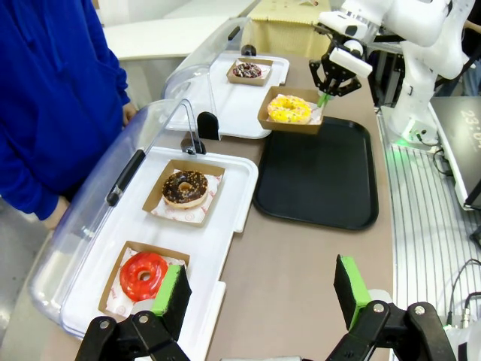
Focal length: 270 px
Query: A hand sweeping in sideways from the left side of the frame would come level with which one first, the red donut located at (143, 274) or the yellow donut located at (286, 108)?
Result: the red donut
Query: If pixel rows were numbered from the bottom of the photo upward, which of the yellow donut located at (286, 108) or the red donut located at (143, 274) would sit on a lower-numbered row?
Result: the red donut
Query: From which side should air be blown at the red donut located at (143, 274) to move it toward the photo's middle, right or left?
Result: left
